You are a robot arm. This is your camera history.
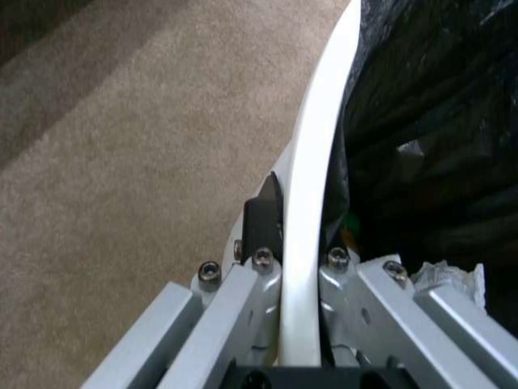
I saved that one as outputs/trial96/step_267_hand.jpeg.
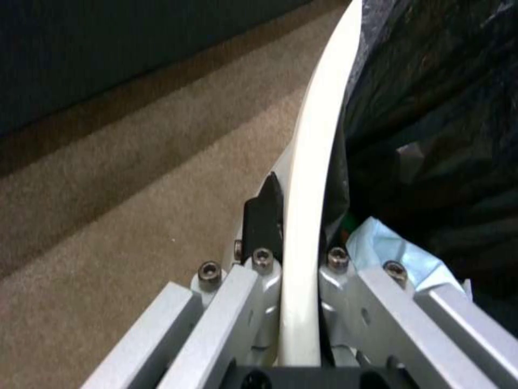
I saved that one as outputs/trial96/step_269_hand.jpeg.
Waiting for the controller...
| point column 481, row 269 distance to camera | 20.5 cm |
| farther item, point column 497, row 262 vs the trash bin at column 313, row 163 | point column 497, row 262 |
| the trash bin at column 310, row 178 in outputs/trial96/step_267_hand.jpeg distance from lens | 8.4 cm |
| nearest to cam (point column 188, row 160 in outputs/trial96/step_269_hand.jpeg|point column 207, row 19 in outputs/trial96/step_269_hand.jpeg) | point column 207, row 19 in outputs/trial96/step_269_hand.jpeg |
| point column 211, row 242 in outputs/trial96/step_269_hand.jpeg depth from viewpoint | 42.2 cm |
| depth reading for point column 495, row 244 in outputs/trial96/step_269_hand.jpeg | 19.9 cm |
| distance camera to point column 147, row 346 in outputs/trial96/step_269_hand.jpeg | 5.7 cm |
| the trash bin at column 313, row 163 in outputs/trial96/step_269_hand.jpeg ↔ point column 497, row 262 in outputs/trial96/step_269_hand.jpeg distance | 20.7 cm |
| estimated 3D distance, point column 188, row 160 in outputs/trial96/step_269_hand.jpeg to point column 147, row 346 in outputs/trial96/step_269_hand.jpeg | 42.8 cm |
